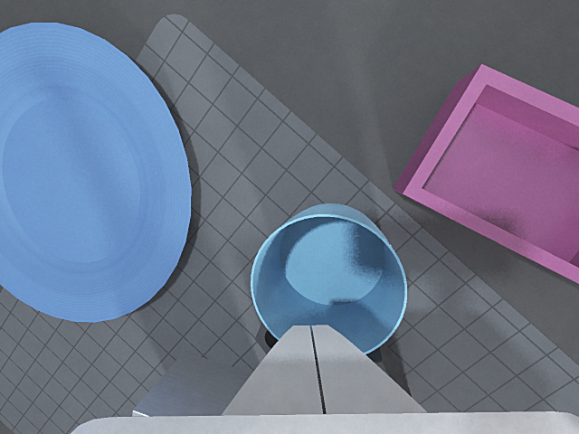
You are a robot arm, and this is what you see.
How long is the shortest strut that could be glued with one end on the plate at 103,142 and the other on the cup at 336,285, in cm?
6.8
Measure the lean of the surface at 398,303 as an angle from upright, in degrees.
1
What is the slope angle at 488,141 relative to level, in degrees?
0
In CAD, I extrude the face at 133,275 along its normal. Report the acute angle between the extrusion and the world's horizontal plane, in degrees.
81
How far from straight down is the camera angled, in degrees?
15
